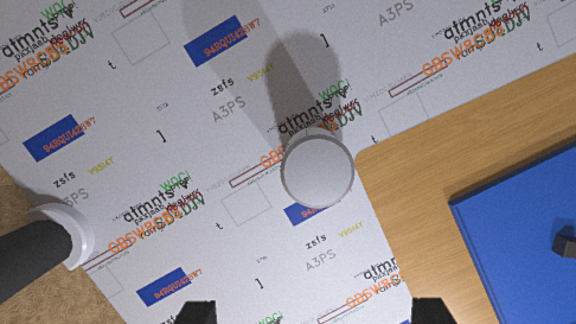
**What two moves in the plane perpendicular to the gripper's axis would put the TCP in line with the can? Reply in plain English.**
It needs 0.005 m to the right and 0.003 m up.

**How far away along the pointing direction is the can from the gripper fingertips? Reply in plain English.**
About 0.228 m, forward only.

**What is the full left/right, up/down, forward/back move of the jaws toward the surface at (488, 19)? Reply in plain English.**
0.215 m to the right, 0.160 m up and 0.348 m forward, relative to the hand.

